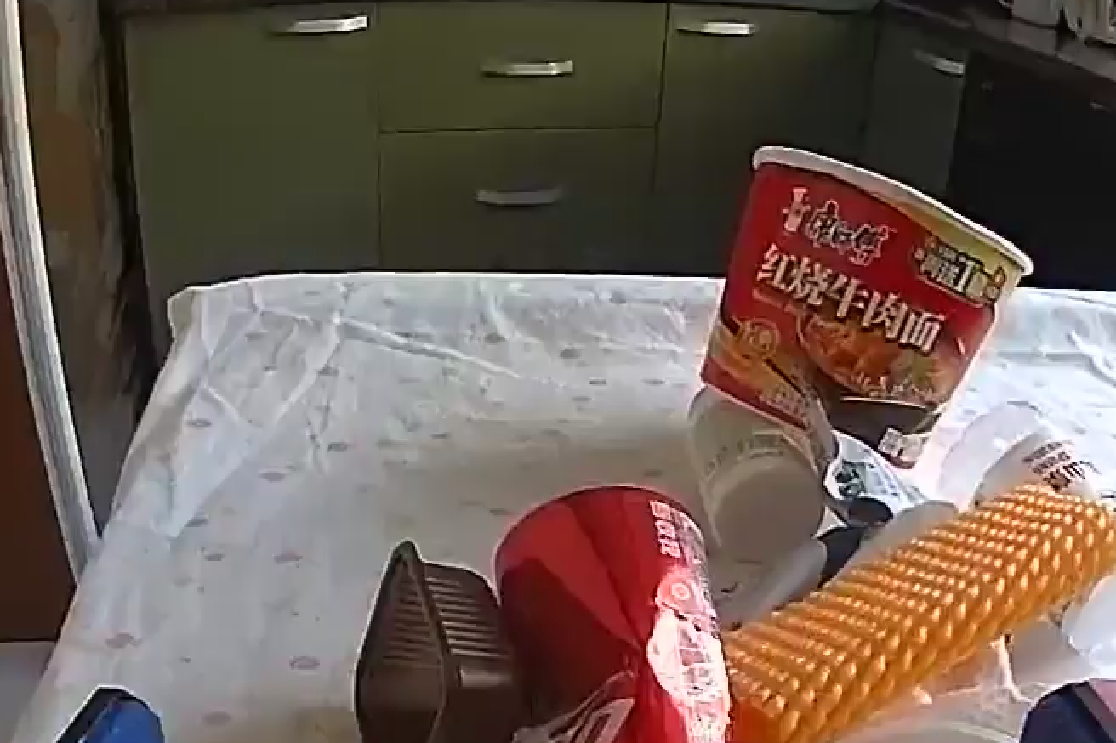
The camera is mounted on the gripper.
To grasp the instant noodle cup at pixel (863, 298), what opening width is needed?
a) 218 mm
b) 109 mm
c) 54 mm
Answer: b)
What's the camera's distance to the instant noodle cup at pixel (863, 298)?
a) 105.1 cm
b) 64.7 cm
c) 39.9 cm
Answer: c)
